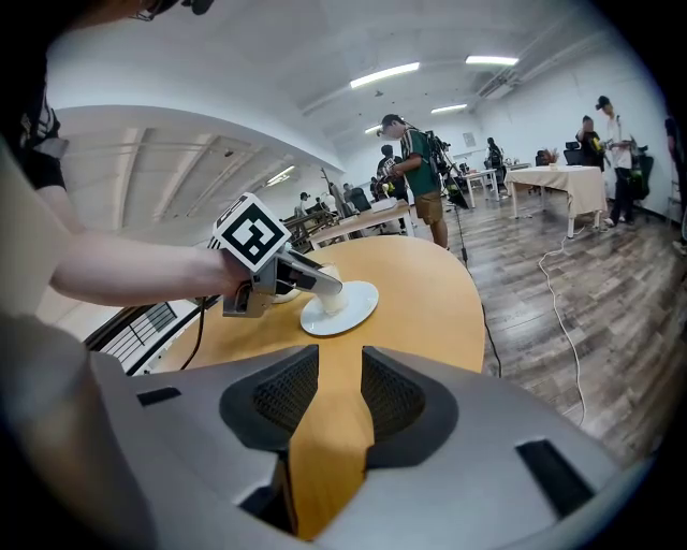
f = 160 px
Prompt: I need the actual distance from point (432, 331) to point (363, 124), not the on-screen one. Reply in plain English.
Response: As the crow flies, point (432, 331) to point (363, 124) is 20.5 ft.

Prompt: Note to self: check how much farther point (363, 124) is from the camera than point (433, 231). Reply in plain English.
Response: Behind point (433, 231), at a greater camera distance, sits point (363, 124), by 8.4 ft.

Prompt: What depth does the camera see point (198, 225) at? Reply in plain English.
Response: Point (198, 225) is at a depth of 15.5 ft.

